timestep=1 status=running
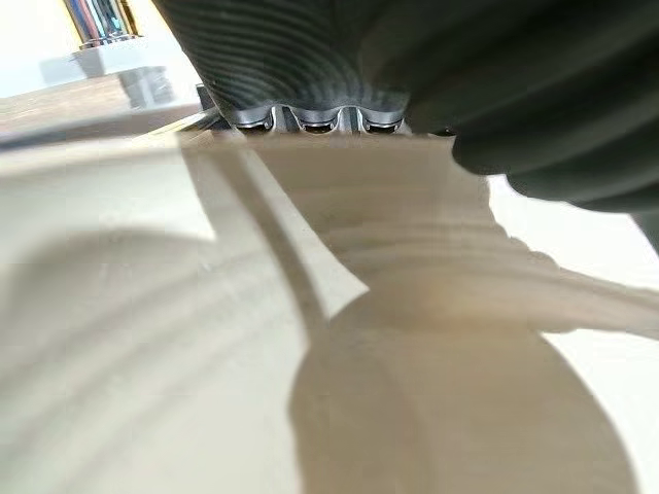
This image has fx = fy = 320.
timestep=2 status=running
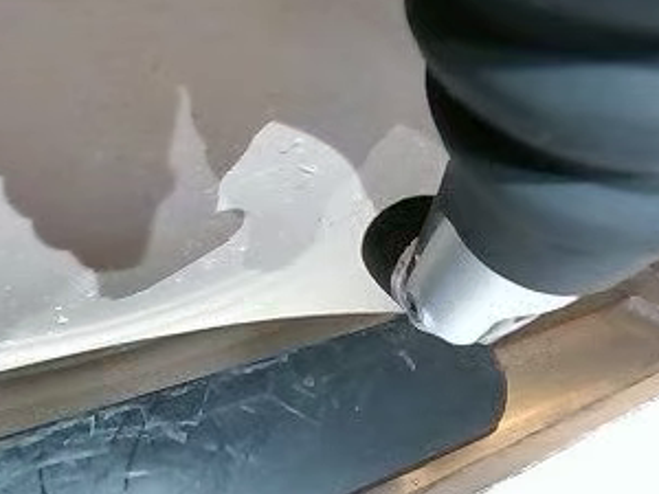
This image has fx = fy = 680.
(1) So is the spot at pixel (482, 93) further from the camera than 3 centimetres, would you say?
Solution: yes
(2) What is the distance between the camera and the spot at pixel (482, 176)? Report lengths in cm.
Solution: 7.6 centimetres
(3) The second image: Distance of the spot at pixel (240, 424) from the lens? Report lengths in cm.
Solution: 11.8 centimetres
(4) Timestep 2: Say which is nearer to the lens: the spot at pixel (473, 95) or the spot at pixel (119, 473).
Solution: the spot at pixel (473, 95)
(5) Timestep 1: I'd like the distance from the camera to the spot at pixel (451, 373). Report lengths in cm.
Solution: 8.9 centimetres
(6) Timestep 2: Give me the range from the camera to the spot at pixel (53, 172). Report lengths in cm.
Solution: 14.7 centimetres
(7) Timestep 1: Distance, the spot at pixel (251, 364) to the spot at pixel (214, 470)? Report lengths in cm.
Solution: 2.5 centimetres
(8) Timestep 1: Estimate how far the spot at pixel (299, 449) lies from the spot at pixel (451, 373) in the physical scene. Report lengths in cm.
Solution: 4.5 centimetres
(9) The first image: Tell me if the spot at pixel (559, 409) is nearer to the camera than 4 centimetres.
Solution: no
